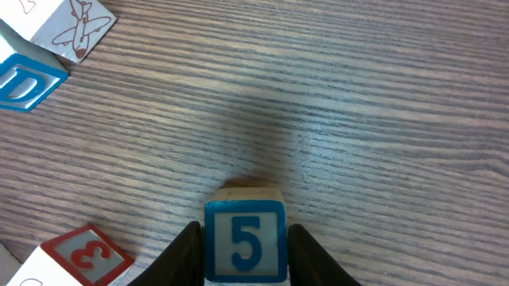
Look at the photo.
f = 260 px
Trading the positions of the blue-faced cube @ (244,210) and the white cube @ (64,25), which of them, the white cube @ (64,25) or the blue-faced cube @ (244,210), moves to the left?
The blue-faced cube.

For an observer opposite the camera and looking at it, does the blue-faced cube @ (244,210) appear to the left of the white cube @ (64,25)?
Yes.

